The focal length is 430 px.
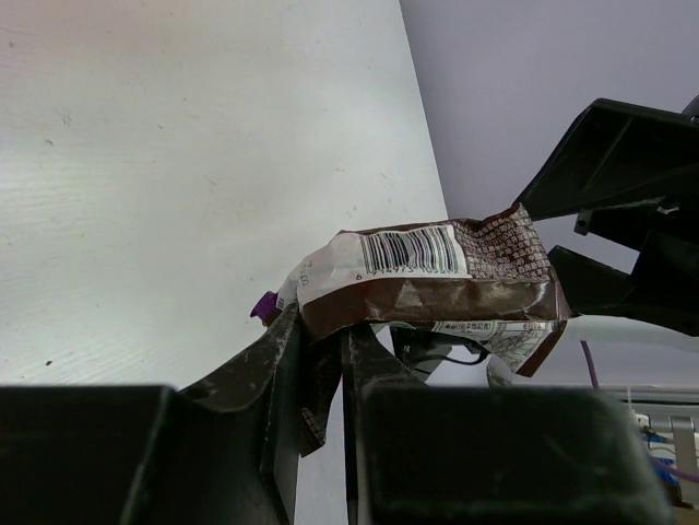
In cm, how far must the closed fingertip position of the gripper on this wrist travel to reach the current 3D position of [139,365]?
18.8

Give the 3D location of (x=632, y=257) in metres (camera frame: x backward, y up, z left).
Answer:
(-0.728, 0.016, -0.501)

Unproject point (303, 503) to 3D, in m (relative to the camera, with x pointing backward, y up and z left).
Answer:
(-0.388, -0.216, 0.035)

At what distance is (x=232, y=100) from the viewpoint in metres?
0.38

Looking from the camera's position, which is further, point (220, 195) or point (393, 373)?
point (220, 195)

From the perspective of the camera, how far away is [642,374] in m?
0.76

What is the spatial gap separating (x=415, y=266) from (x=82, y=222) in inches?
9.02

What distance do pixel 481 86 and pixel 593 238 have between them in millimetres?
338

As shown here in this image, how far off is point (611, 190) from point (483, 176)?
2.076 feet

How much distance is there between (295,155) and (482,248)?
34.6 cm

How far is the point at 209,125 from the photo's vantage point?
0.36 meters

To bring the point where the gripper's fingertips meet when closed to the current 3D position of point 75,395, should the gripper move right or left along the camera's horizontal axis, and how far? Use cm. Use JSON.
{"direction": "left", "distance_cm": 1.6}

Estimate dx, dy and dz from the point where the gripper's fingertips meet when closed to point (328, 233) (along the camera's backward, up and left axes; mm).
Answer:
(-328, 54, 9)

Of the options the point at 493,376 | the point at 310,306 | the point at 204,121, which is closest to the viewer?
the point at 310,306

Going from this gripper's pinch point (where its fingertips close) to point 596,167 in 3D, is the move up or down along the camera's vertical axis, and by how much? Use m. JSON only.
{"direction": "up", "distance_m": 0.068}

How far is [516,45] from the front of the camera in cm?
73.4

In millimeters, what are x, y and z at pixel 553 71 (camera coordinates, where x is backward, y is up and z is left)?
(-717, 329, -358)

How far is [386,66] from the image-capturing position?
67.0cm

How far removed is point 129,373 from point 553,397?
0.29m

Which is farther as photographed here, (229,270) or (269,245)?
(269,245)

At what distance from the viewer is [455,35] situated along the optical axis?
2.546ft

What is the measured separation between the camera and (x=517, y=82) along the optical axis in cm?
74.7

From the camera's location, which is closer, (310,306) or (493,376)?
(310,306)

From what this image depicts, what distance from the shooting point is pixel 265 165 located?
0.41 meters

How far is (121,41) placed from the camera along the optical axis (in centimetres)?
30.0

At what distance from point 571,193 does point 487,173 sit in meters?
0.63

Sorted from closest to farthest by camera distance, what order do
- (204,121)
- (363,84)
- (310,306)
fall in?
(310,306) → (204,121) → (363,84)
